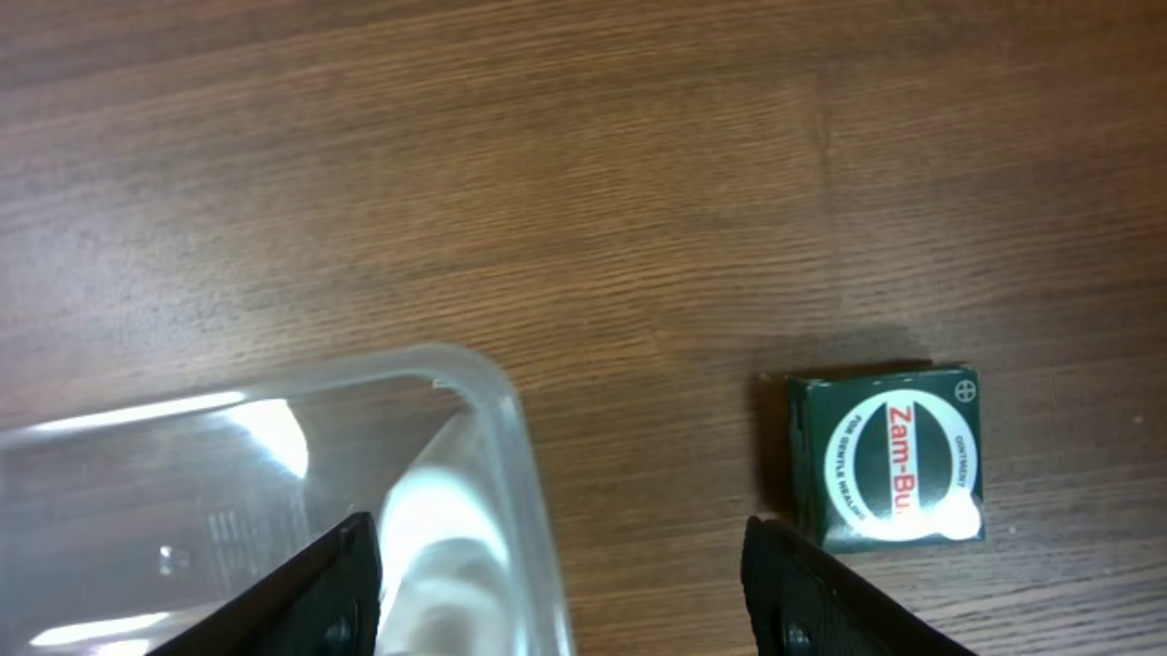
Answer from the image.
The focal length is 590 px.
> how far is it the dark green Zam-Buk box located at (885,429) to the container located at (168,494)
A. 21.7 inches
B. 43.8 inches
C. 10.8 inches
D. 88.1 inches
C.
> Set the gripper width for the dark green Zam-Buk box located at (885,429): how wide is it?
A. 7.8 inches
B. 2.5 inches
C. 1.4 inches
D. 4.4 inches
B.
> Range to the dark green Zam-Buk box located at (885,429)?
A. 8.2 inches
B. 60.7 inches
C. 31.2 inches
D. 16.0 inches
A.
